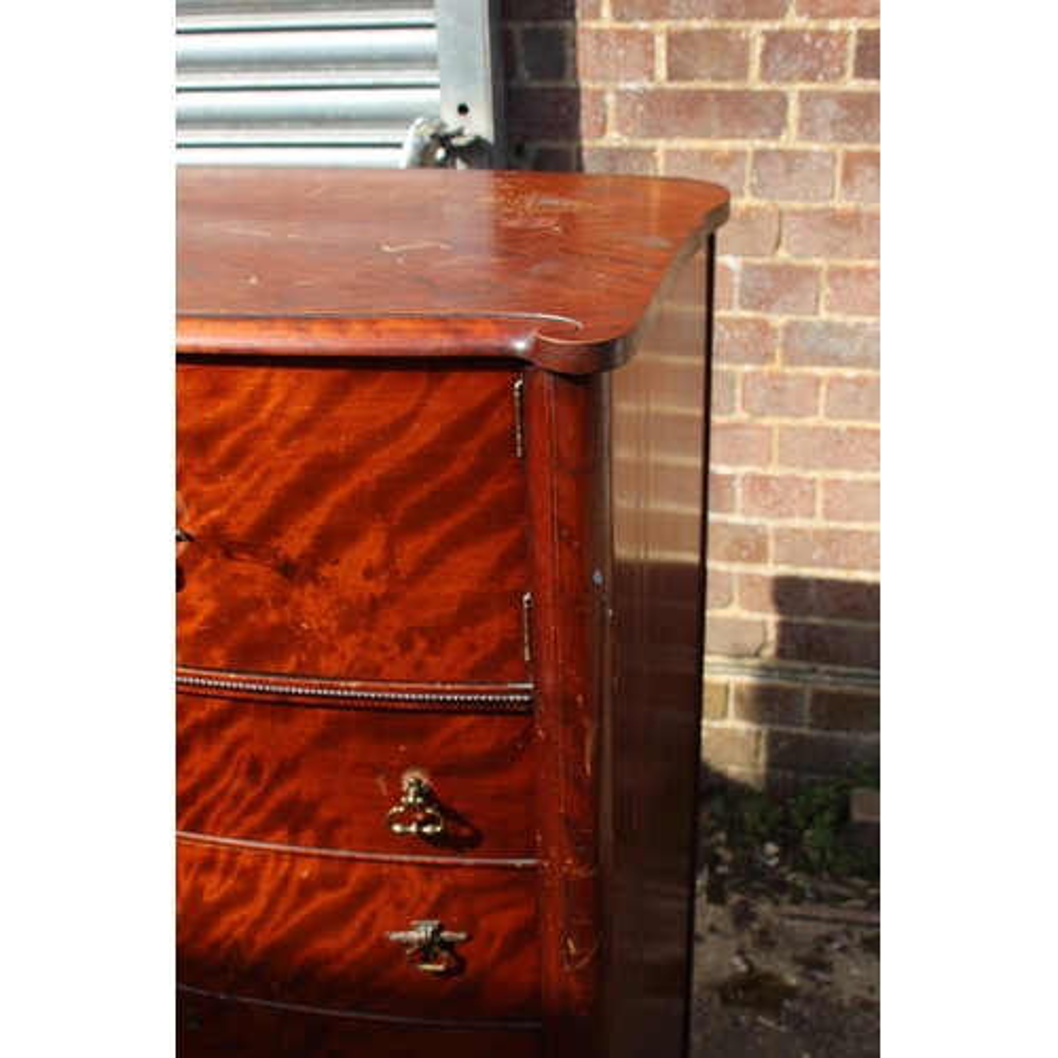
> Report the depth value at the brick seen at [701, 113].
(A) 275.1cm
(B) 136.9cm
(A)
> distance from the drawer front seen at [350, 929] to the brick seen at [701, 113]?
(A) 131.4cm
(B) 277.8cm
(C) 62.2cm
(A)
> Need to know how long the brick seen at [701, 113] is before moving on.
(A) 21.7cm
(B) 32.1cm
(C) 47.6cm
(A)
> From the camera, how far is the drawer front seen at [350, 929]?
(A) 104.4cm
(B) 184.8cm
(B)
